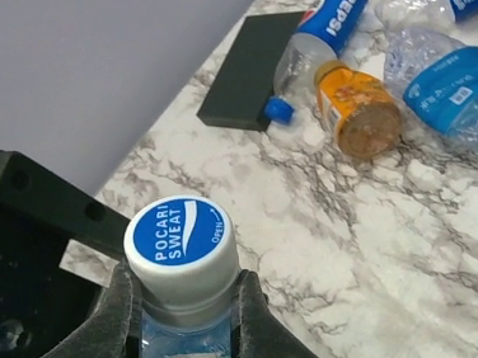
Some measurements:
Is the bottle near <463, 90> less than 600 mm away from the gripper tips or not?
Yes.

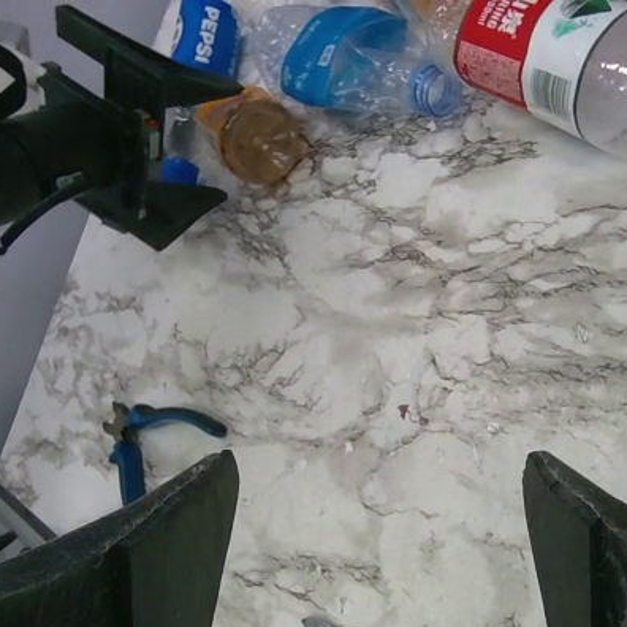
Is the label near <521, 48> less than 600 mm away from the gripper tips or not?
Yes.

